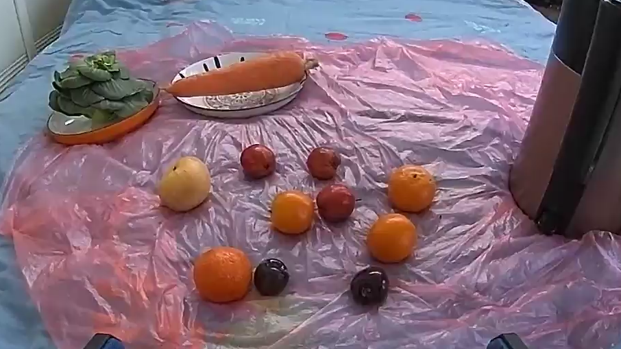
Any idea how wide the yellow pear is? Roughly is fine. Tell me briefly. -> Just about 50 mm.
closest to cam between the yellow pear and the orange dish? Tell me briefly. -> The yellow pear.
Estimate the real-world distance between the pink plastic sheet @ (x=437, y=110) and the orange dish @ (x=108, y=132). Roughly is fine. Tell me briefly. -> About 415 mm apart.
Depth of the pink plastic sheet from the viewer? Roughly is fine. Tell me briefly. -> About 499 mm.
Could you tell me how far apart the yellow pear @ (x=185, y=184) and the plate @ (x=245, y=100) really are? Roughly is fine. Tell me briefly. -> roughly 209 mm
